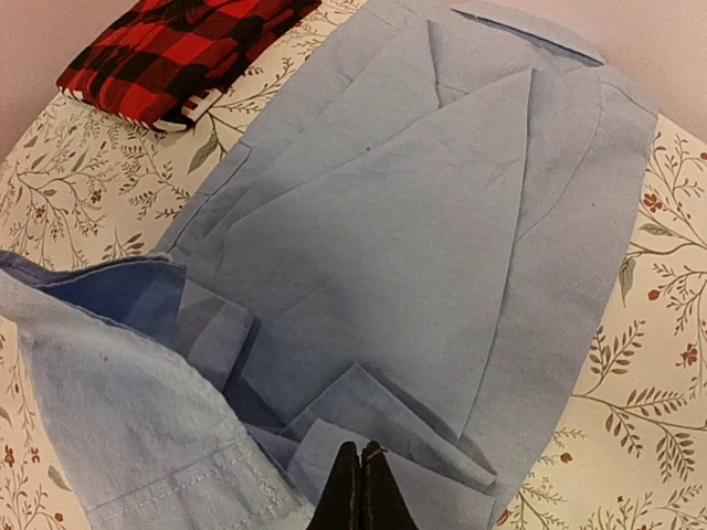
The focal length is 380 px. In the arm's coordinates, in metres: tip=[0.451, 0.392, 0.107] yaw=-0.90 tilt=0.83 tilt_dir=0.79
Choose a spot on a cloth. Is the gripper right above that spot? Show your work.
Cloth: at (401, 237)
Spot straight below the gripper: (382, 434)
Offset right in the image ≈ 0.015 m
Offset up in the image ≈ 0.102 m
Image right, in the arm's axes = (cos(yaw), sin(yaw)) = (cos(-0.90), sin(-0.90)) = (0.622, -0.783)
Image up, in the arm's axes = (-sin(yaw), cos(yaw)) = (0.783, 0.622)
Move = offset right × image right + offset up × image up = 0.015 × (0.622, -0.783) + 0.102 × (0.783, 0.622) = (0.089, 0.052) m
Goal = tip + move = (0.451, 0.392) + (0.089, 0.052) = (0.540, 0.444) m
Distance to move = √(0.089² + 0.052²) = 0.103 m
Lined up (within 0.02 m)? 0.103 ≥ 0.02, so no
